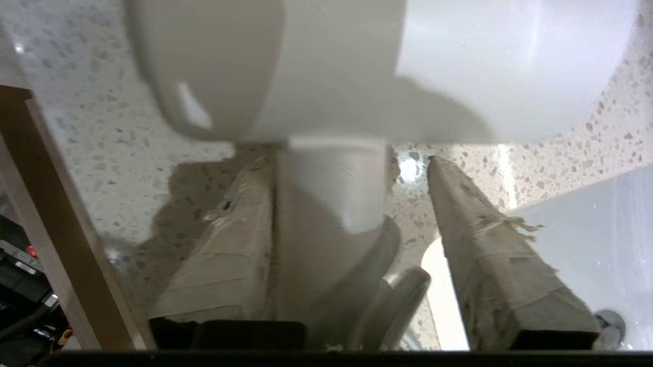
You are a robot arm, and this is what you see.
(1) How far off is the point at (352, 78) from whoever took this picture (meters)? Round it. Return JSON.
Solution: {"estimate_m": 0.10}
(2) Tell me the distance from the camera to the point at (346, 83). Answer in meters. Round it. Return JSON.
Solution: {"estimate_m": 0.10}
